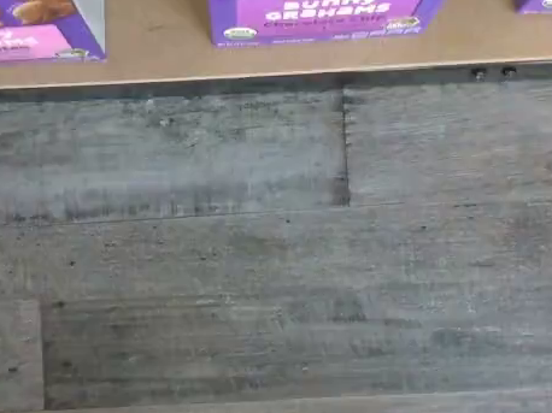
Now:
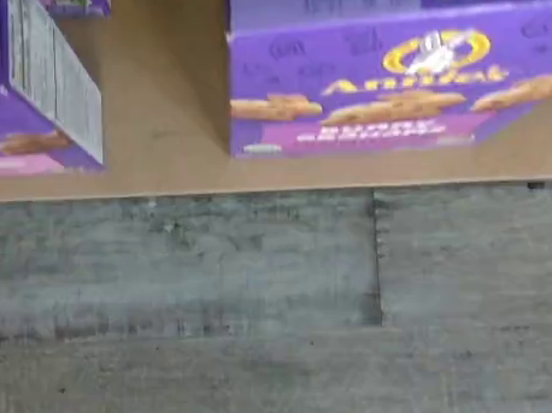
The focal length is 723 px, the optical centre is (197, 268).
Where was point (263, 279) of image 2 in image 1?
[246, 166]
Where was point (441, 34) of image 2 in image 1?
out of view
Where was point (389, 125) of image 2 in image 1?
[341, 0]
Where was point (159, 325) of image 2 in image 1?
[156, 207]
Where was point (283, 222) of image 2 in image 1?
[264, 116]
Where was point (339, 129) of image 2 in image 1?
[299, 4]
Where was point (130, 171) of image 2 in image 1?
[129, 60]
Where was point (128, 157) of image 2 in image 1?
[126, 47]
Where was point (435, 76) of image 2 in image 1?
out of view
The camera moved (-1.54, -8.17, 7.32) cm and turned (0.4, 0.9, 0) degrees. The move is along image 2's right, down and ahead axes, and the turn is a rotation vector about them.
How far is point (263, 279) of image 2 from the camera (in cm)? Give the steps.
In image 1: (246, 166)
Lens distortion: small
Without the rotation = (246, 166) rotated by (-0.4, -0.9, 0) degrees = (235, 171)
Shift in y = 171 - 279 = -108 px
Pixels from centre = 171 - 268 = -97 px
Depth = (focal length × move down - pixels from centre × move ahead) / shift = (723 × (-8.17) - (-97) × 7.32) / (-108) = (-5906.91 - (-710.04)) / (-108) = -5196.87 / (-108) = 48.1 cm
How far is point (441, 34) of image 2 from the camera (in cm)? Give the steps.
In image 1: out of view, so can't triangulate
Estimated depth ≈ 23.1 cm
